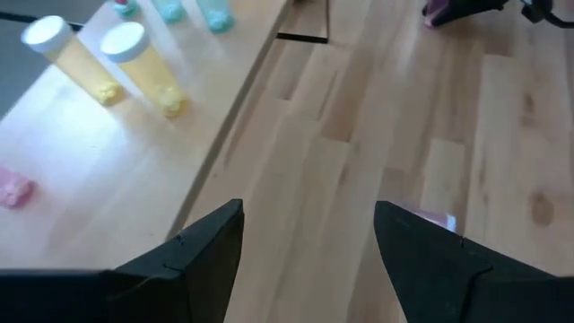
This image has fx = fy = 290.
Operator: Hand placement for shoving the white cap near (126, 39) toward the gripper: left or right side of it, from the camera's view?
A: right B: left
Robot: B
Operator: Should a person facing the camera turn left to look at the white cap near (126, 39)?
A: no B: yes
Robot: A
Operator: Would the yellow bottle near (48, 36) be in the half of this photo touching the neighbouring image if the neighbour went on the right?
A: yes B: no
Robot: B
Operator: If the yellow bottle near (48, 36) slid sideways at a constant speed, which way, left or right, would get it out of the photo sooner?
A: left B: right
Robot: A
